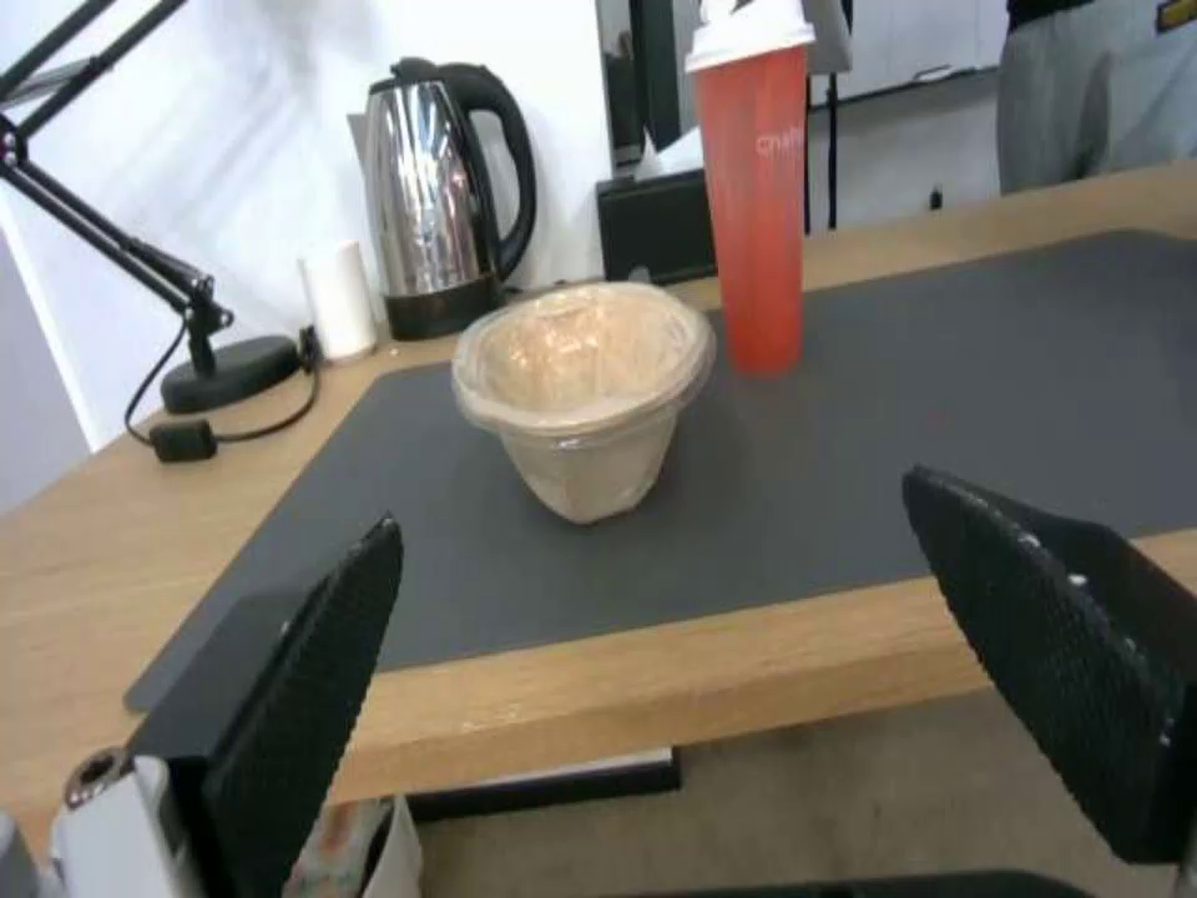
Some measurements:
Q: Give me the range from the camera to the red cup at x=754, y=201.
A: 43.1 centimeters.
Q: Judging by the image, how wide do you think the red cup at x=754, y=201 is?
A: 6.6 centimeters.
